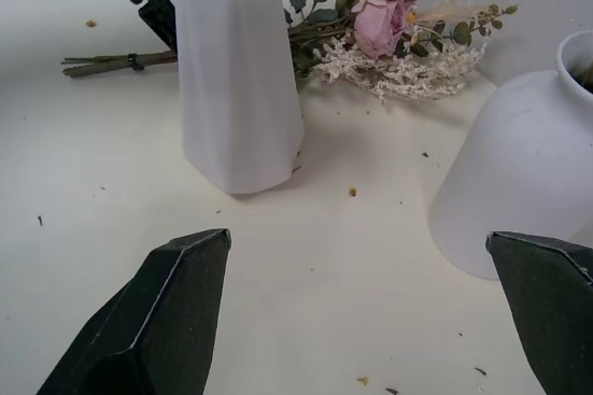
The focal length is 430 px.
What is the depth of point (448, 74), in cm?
36.1
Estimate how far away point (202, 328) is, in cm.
8.2
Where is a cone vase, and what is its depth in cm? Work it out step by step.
Location: (234, 72)
Edge pixels: (179, 70), (292, 63)
Span in the image = sqrt((292 - 179)^2 + (70 - 63)^2) = 113 px
Real span ≈ 5.9 cm
Distance from the camera = focal length * real span / span in the image = 430 * 5.9 / 113 = 22.5 cm
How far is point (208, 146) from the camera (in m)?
0.254
